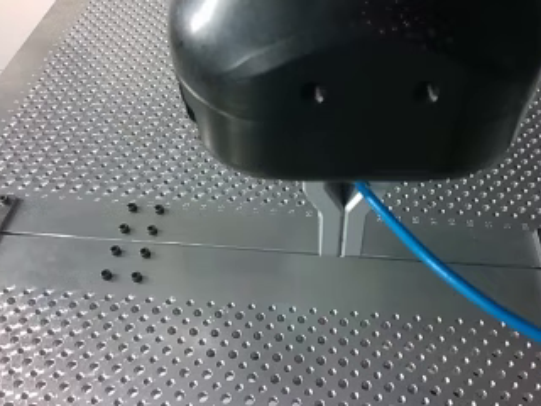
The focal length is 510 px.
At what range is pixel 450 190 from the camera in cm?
59.5

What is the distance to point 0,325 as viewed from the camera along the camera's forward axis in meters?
0.494

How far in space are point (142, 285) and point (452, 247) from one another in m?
0.323

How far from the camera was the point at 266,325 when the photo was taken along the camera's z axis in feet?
1.585

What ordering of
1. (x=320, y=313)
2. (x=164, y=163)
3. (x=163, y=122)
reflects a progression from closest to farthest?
(x=320, y=313) → (x=164, y=163) → (x=163, y=122)

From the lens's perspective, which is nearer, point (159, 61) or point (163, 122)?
point (163, 122)

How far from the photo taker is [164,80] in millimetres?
749

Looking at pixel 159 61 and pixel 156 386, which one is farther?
pixel 159 61

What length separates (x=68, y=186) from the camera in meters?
0.612

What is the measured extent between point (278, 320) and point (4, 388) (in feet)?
0.794

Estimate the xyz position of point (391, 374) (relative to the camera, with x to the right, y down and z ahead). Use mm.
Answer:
(107, 152, 446)

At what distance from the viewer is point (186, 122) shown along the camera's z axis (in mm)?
686

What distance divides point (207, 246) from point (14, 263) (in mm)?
194

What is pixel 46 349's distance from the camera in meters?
0.475

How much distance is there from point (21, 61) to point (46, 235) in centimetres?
35.0

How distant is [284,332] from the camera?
47.8 centimetres

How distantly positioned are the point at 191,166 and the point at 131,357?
0.246 m

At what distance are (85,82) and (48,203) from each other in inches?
9.08

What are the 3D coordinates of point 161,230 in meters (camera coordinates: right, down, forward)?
(-0.118, 0.030, 0.564)

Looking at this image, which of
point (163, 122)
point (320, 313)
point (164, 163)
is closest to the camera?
point (320, 313)

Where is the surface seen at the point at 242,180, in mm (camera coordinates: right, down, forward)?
(-33, -27, 616)

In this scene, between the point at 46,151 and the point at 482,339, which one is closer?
the point at 482,339

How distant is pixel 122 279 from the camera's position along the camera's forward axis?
0.524 m
